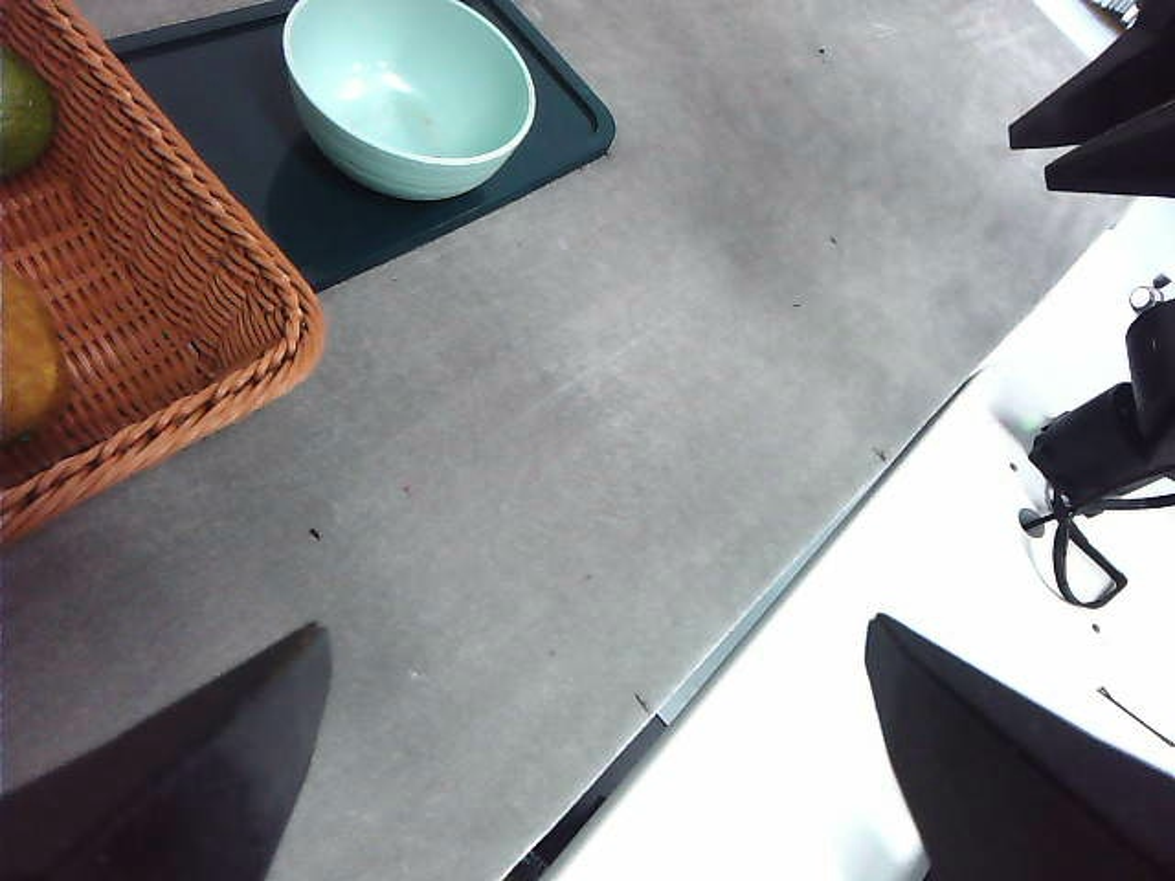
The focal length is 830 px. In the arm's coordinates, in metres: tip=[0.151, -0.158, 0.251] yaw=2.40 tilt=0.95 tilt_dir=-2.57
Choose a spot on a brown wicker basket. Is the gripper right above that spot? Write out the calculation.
Brown wicker basket: at (190, 322)
Going straight down, the gripper lands at: (403, 833)
Offset right in the picture ≈ -0.115 m
Offset up in the picture ≈ 0.189 m
Picture right, in the arm's axes = (cos(yaw), sin(yaw)) = (cos(2.40), sin(2.40)) = (-0.737, 0.675)
Picture up, in the arm's axes = (-sin(yaw), cos(yaw)) = (-0.675, -0.737)
Move = offset right · picture right + offset up · picture up = -0.115 · (-0.737, 0.675) + 0.189 · (-0.675, -0.737) = (-0.043, -0.217) m
New position = tip + move = (0.151, -0.158) + (-0.043, -0.217) = (0.108, -0.375) m
Length of the move = √((-0.043)² + (-0.217)²) = 0.221 m
Lined up (within 0.02 m)? 0.221 ≥ 0.02, so no
